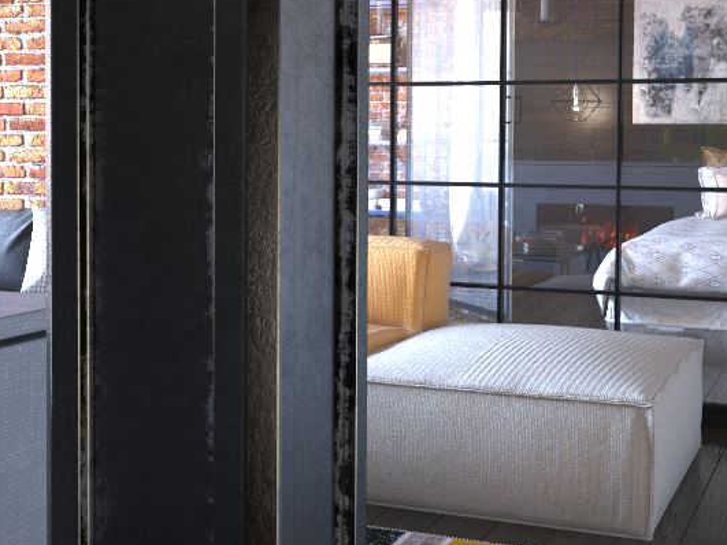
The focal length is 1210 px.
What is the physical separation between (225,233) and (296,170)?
6 centimetres

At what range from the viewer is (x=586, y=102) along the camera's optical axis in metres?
4.29

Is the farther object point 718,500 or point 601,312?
point 601,312

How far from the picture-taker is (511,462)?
10.2 ft

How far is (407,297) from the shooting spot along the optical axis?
13.2ft

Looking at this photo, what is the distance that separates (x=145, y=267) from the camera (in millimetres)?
676

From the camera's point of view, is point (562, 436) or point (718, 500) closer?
point (562, 436)

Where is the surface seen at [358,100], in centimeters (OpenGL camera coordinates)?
(0, 11, -74)

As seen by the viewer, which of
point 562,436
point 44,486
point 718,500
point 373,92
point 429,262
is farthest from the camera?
point 373,92

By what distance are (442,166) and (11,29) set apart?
191cm

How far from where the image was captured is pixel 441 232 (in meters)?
4.55

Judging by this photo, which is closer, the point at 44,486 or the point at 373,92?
the point at 44,486

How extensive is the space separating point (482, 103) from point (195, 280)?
3859mm

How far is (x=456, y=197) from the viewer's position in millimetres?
4513

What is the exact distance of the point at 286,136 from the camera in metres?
0.65

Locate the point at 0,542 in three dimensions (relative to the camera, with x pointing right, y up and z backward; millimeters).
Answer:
(-283, -210, -963)

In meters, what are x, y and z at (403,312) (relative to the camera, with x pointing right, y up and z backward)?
(0.13, -0.13, -4.03)

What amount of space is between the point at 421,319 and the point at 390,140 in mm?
854

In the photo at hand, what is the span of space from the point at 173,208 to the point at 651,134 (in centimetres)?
374

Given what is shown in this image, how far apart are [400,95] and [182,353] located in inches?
156

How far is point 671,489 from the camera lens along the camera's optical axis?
10.9ft

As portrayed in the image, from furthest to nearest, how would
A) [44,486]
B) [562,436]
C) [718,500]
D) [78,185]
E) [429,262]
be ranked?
[429,262] > [718,500] > [562,436] > [44,486] > [78,185]

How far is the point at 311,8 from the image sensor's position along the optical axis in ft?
2.26
